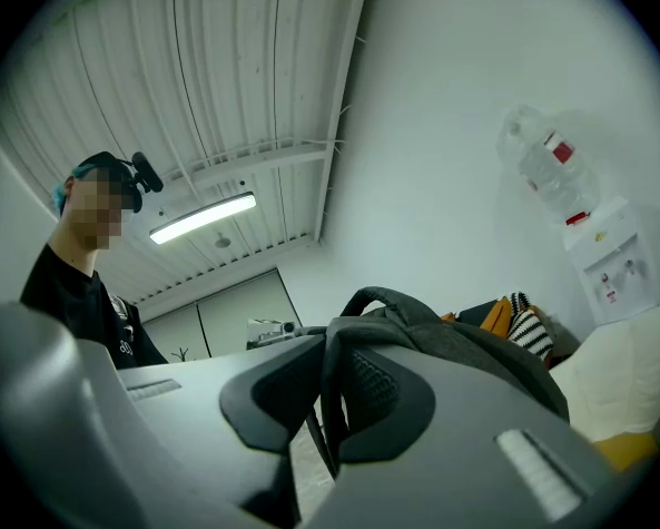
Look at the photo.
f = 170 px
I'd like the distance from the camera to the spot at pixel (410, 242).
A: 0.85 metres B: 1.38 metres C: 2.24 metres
B: 1.38 metres
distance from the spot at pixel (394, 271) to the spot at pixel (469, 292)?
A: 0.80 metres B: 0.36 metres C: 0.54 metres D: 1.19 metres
A: 0.80 metres
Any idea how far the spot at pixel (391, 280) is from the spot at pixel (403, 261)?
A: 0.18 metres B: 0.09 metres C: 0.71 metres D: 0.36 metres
D: 0.36 metres
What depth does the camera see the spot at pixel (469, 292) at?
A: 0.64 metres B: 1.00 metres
B: 1.00 metres
